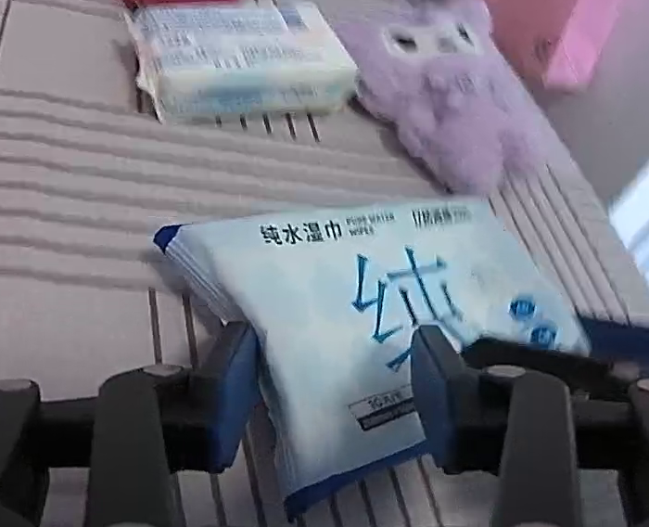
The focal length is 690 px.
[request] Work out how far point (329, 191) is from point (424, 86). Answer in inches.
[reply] approx 2.5 inches
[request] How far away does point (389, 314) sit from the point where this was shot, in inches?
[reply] 7.5 inches from the camera.
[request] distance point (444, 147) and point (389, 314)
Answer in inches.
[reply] Estimated: 3.9 inches.
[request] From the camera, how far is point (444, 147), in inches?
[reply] It's roughly 10.4 inches from the lens.
